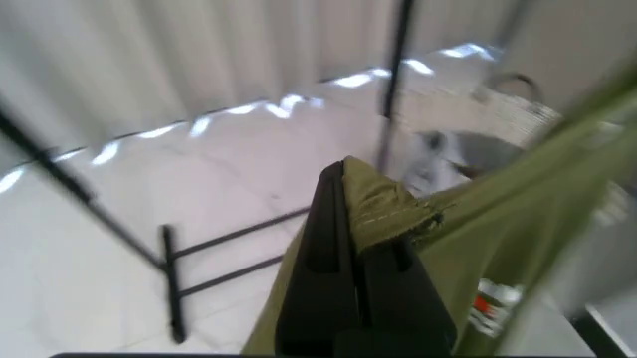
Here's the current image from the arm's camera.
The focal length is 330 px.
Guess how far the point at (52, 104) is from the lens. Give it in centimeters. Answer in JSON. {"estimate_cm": 113.6}
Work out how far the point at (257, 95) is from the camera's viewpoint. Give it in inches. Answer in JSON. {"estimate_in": 59.1}
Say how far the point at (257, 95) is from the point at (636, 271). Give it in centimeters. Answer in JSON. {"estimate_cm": 153.2}
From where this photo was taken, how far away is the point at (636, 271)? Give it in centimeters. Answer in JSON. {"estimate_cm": 100.4}
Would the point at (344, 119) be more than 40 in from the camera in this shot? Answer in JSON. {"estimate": true}
